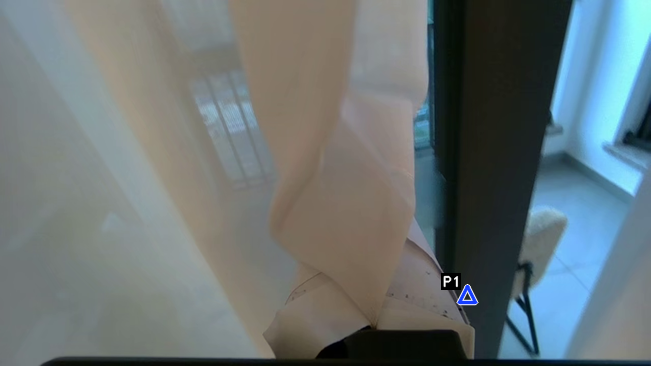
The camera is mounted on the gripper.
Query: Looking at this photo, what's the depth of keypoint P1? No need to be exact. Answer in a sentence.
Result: Keypoint P1 appears at a camera distance of 36 cm.
